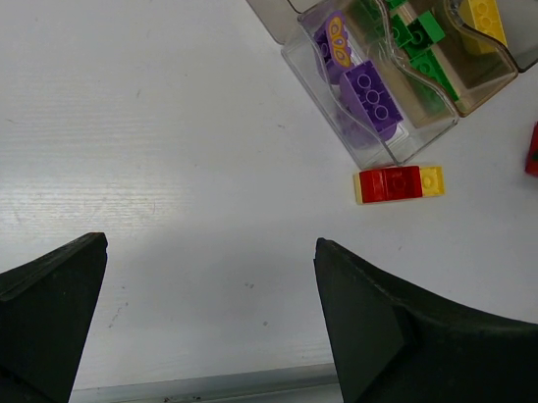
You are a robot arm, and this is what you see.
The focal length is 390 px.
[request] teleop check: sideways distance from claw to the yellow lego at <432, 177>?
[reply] right 22.3 cm
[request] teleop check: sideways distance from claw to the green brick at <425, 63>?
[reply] right 21.7 cm
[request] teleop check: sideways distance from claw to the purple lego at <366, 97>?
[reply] right 13.2 cm
